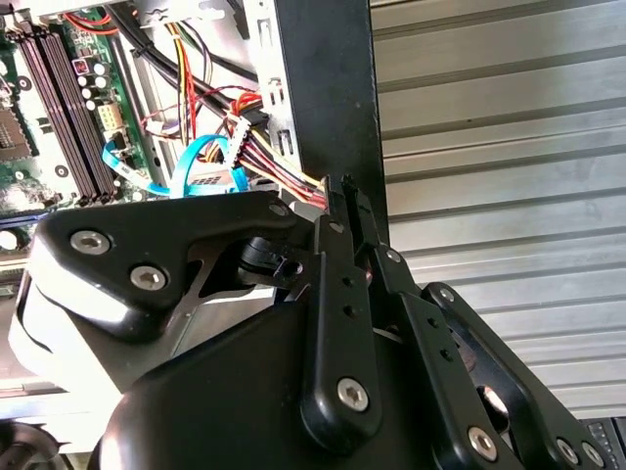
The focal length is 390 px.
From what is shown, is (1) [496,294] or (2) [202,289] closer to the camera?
(2) [202,289]

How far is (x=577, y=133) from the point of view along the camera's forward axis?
0.327m

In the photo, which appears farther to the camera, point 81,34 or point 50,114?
point 50,114

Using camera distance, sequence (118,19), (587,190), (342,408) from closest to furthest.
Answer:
(342,408) < (118,19) < (587,190)

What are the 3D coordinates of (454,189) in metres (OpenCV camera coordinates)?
(0.130, -0.040, 0.354)

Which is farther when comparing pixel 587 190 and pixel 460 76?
pixel 587 190

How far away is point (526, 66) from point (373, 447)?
13.27 inches

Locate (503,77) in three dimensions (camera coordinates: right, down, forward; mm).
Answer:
(155, -126, 312)

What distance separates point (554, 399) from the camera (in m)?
0.095

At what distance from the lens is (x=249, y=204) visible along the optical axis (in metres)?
0.111

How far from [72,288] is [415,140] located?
314 millimetres

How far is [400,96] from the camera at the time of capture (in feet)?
1.056

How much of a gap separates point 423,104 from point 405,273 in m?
0.241

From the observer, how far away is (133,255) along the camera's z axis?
0.244ft

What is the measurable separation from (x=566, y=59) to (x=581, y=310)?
0.837ft

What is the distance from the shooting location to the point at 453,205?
1.182ft

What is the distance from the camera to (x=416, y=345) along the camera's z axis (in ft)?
0.287

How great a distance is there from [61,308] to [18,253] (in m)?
0.397

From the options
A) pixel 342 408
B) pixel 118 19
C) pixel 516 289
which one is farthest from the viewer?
pixel 516 289

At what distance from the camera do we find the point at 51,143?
33.3 centimetres

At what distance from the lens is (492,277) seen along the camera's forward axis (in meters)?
0.392

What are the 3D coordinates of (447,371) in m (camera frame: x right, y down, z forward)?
(0.029, 0.029, 0.081)
